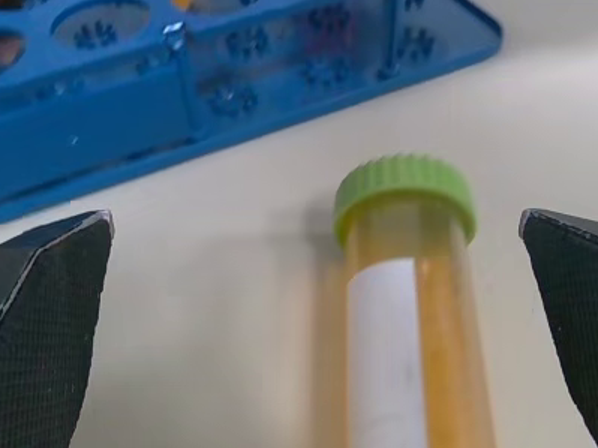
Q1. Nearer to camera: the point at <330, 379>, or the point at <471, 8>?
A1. The point at <330, 379>

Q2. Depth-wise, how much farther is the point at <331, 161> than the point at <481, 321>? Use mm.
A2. 36 millimetres

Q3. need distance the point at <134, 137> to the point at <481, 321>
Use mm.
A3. 111 millimetres

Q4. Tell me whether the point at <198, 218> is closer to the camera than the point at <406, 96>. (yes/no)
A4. Yes

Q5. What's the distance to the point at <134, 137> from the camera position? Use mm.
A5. 177 millimetres

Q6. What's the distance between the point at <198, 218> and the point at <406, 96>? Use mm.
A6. 87 millimetres

